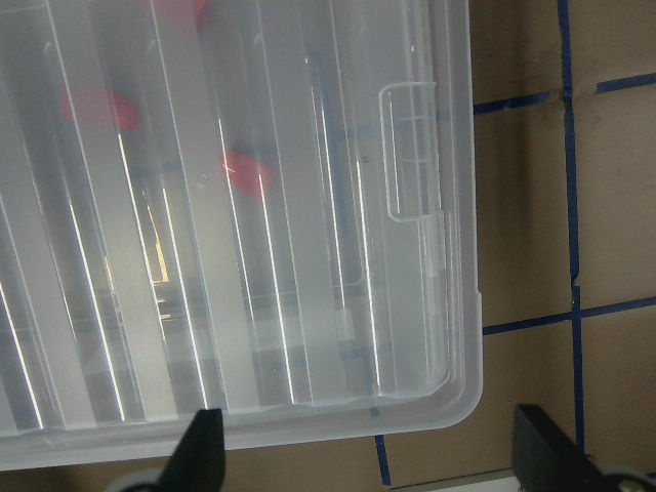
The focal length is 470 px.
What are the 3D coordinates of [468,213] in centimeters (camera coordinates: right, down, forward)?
(8.8, -1.9, 31.1)

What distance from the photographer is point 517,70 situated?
18.17 inches

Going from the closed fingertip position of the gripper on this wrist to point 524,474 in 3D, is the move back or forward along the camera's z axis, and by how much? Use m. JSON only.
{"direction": "back", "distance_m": 0.023}

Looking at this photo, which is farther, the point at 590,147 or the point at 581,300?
the point at 581,300

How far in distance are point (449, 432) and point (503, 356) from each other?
0.375ft

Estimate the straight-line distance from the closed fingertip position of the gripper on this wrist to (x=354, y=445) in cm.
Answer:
44.3

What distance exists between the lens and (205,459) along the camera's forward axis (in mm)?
126

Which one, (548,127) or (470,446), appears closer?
(548,127)

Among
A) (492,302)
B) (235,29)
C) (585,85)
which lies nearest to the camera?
(235,29)

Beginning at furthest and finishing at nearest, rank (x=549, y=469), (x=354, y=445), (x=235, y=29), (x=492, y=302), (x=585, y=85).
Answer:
(x=354, y=445)
(x=492, y=302)
(x=585, y=85)
(x=235, y=29)
(x=549, y=469)

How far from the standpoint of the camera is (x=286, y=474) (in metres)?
0.571

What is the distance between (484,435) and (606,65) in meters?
0.427

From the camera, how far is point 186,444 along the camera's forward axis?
0.122 meters

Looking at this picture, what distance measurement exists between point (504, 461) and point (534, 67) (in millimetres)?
455

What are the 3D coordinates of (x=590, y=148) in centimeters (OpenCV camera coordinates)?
(26.2, -9.7, 48.3)

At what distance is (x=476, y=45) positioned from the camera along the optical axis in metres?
0.455

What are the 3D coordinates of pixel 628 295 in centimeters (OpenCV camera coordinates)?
(32.8, 5.9, 52.6)

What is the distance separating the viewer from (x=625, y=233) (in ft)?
1.665

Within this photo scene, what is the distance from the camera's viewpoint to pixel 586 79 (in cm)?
46.6

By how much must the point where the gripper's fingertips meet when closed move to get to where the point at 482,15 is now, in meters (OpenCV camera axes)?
(0.130, -0.275, 0.289)

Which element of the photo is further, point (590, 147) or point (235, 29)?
point (590, 147)

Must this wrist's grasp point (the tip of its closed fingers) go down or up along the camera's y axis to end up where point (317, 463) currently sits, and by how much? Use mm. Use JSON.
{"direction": "down", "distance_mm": 205}

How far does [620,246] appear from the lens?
0.511 m

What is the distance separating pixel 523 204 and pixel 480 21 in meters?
0.187

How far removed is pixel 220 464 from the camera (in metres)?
0.143

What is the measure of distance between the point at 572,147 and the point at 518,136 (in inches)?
2.29

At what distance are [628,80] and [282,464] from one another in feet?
1.850
